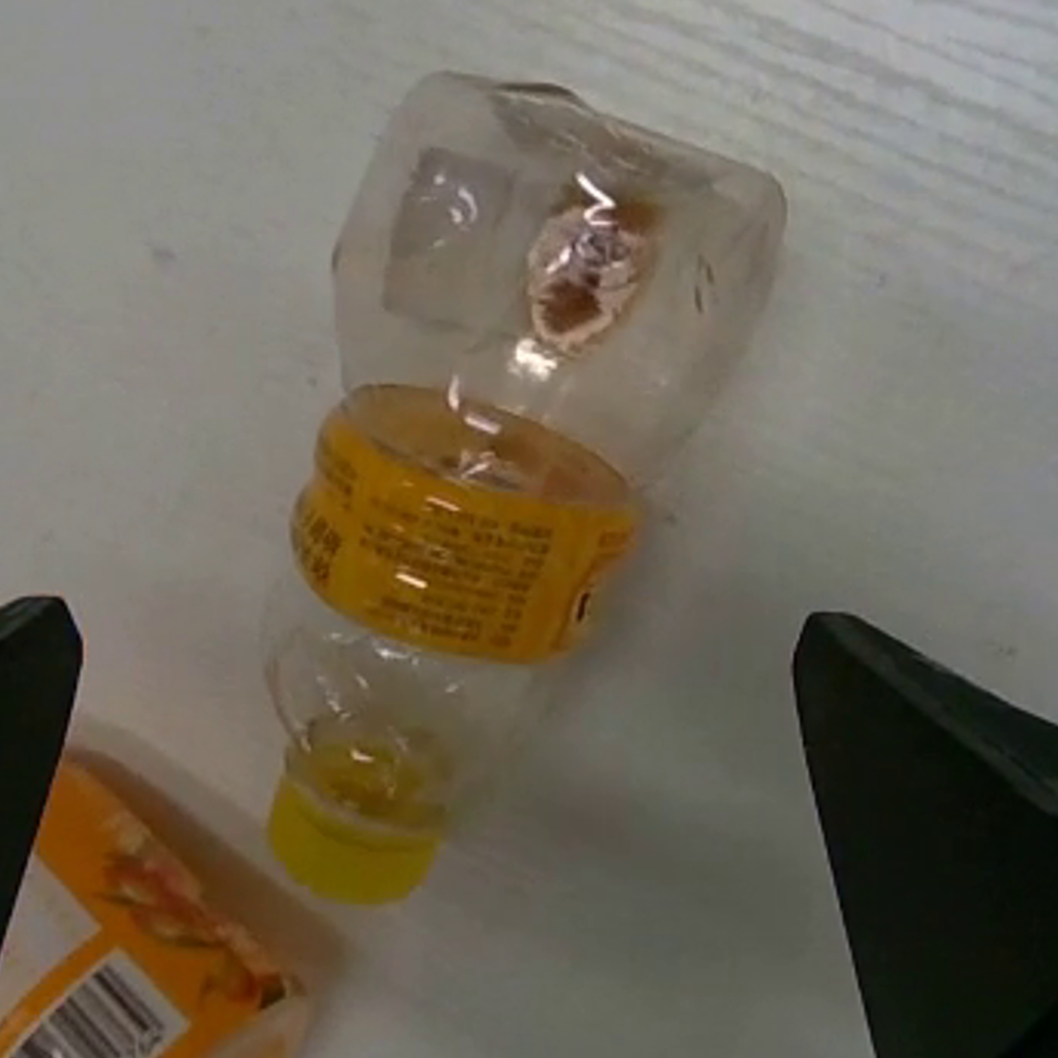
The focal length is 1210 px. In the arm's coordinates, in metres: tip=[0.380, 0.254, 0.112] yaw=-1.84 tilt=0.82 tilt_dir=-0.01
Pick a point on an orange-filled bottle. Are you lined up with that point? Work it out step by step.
Orange-filled bottle: at (136, 1028)
Going straight down, the gripper lands at: (511, 592)
Error right in the picture ≈ -0.063 m
Error up in the picture ≈ -0.077 m
Picture right, in the arm's axes = (cos(yaw), sin(yaw)) = (cos(-1.84), sin(-1.84)) = (-0.266, -0.964)
Picture up, in the arm's axes = (-sin(yaw), cos(yaw)) = (0.964, -0.266)
Move = error right × picture right + error up × picture up = -0.063 × (-0.266, -0.964) + (-0.077) × (0.964, -0.266) = (-0.057, 0.081) m
Goal = tip + move = (0.380, 0.254) + (-0.057, 0.081) = (0.323, 0.335) m
Distance to move = √((-0.057)² + 0.081²) = 0.099 m
Lined up (within 0.02 m)? 0.099 ≥ 0.02, so no
